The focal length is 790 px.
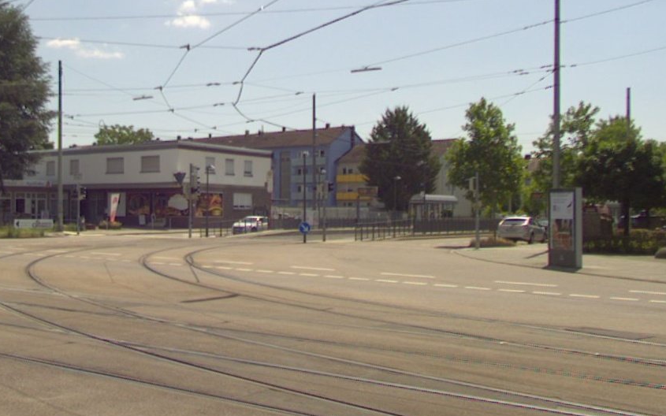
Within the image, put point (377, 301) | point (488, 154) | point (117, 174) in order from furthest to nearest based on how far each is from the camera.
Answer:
1. point (117, 174)
2. point (488, 154)
3. point (377, 301)

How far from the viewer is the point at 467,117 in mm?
43842

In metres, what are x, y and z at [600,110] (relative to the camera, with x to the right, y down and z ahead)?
(17.35, -6.39, 57.85)

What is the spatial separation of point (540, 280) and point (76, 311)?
13.0 m

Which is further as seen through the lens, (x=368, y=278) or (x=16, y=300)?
(x=368, y=278)

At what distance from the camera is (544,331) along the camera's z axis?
35.8ft

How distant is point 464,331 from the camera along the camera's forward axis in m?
10.7

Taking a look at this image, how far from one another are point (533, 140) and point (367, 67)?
21.8 metres

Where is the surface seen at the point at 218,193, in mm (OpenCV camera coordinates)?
(-9932, -1219, 67797)

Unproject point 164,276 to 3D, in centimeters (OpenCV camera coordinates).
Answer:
(-404, 161, 1863)

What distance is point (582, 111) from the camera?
57.4 meters

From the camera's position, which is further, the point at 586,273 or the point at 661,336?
the point at 586,273

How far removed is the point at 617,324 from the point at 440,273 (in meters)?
10.5

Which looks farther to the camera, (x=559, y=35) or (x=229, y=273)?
(x=559, y=35)

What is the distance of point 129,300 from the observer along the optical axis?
1291cm

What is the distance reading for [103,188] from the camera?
67.0 metres

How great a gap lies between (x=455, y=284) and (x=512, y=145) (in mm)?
26015

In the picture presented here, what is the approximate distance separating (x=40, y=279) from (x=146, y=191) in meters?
51.5

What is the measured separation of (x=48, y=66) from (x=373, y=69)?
28.9m

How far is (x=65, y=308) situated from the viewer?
11458mm

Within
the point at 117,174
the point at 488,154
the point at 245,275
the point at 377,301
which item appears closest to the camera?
the point at 377,301

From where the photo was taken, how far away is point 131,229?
61751 millimetres

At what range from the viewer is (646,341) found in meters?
10.5
